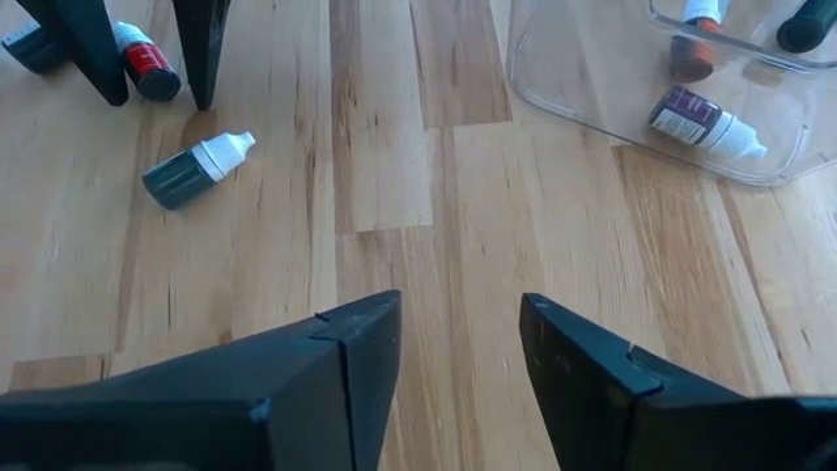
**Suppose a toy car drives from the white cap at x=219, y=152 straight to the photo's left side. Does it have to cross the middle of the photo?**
no

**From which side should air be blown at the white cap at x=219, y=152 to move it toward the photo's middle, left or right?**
left

